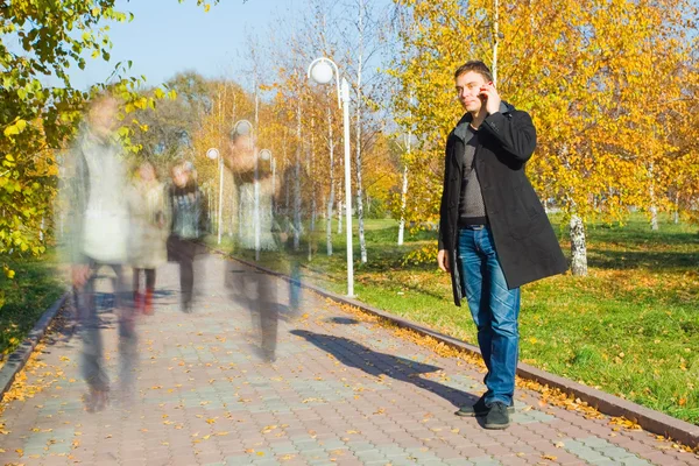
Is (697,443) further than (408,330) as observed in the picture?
No

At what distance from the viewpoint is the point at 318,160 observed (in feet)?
101

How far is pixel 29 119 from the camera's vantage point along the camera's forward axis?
683cm

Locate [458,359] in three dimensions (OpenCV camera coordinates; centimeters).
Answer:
(100, 116, 769)

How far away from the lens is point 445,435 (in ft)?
16.4

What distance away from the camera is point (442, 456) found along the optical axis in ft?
15.0

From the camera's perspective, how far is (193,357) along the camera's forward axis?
328 inches

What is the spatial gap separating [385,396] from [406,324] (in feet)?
12.1

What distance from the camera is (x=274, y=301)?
14.0 meters

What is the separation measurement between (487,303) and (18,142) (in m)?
4.25

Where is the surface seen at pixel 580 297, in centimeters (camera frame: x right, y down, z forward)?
(386, 108, 1396)

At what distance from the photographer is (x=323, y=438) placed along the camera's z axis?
16.5ft

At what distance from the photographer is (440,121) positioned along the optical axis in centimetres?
1409

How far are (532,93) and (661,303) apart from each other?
3.93 m

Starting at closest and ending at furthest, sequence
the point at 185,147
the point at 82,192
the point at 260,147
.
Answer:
the point at 82,192, the point at 260,147, the point at 185,147

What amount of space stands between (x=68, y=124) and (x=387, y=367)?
11.9ft

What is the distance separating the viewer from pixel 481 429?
5141mm

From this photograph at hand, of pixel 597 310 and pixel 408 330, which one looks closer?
pixel 408 330

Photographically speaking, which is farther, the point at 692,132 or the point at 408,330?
the point at 692,132

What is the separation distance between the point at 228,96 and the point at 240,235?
9626 mm

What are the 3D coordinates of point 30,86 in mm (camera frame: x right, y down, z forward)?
(-2542, -1166, 6668)

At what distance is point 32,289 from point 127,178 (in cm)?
877

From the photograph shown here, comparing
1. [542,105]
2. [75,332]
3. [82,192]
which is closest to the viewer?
[82,192]
